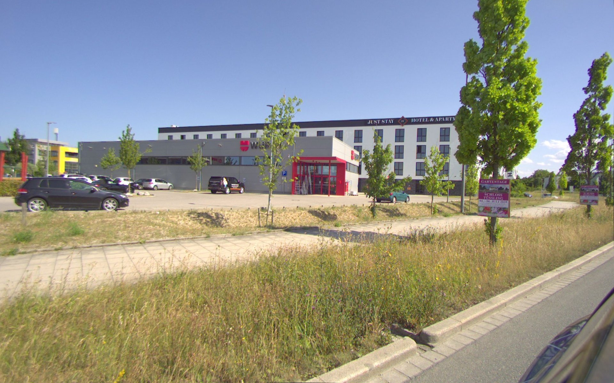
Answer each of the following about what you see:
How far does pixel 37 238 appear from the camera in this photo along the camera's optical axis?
6.90 metres

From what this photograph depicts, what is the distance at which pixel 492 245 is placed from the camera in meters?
6.76

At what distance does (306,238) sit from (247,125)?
2721 inches

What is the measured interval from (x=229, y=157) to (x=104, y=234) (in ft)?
127

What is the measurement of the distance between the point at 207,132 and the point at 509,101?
251 feet

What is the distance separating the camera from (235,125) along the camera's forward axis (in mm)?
75240

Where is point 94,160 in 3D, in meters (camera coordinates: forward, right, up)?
(49.78, -32.69, 4.17)

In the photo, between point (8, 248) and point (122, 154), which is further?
point (122, 154)

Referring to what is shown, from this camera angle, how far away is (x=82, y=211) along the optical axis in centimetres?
1357

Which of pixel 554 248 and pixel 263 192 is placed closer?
pixel 554 248

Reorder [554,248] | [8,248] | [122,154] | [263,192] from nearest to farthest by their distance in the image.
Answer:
[8,248] < [554,248] < [122,154] < [263,192]

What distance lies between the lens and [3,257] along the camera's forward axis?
5.42m

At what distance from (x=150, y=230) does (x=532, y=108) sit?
30.9 ft

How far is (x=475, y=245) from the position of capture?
25.0ft

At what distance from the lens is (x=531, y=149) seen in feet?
23.7

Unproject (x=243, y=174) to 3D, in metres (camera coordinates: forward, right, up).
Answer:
(40.37, -7.50, 1.64)

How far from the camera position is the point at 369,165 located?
18.5 meters

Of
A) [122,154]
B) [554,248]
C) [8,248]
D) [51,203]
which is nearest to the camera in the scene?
[8,248]

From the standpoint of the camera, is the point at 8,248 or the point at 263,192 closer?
the point at 8,248

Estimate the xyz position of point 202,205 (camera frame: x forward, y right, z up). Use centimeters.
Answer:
(1937, -614, -106)

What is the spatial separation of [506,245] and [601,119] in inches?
440

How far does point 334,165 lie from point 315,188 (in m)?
5.76

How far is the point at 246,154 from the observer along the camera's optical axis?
132 feet
